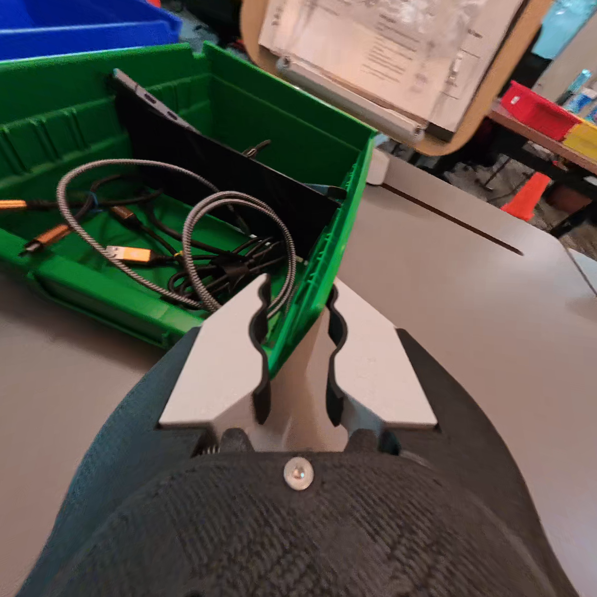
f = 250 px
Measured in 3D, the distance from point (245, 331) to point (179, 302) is 10 cm.
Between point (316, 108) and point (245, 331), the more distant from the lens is point (316, 108).
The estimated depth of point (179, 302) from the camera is 17 cm.
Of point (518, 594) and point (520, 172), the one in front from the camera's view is point (518, 594).
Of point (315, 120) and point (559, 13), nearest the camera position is point (315, 120).
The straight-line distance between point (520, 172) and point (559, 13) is 325 cm.
